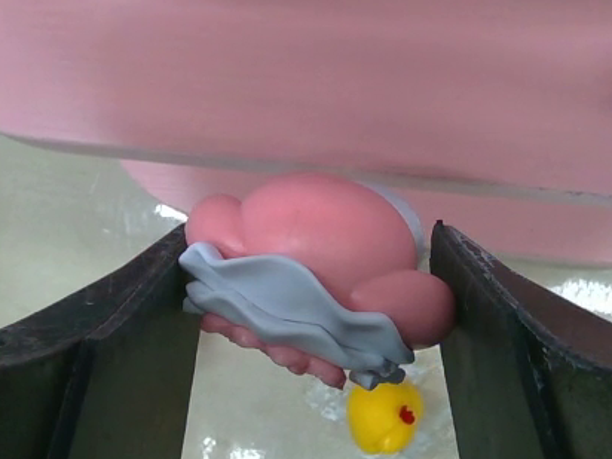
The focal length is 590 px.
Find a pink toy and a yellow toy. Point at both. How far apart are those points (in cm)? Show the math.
Pink toy: at (337, 228), depth ≈ 11.8 cm
Yellow toy: at (383, 416), depth ≈ 28.5 cm
Offset across the image ≈ 11.3 cm
Depth offset = 28.5 − 11.8 = 16.7 cm
Distance = √(offset across the image² + depth offset²) = √(11.3² + 16.7²) = 20.2 cm
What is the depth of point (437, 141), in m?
0.173
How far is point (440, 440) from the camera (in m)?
0.328
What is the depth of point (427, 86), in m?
0.177
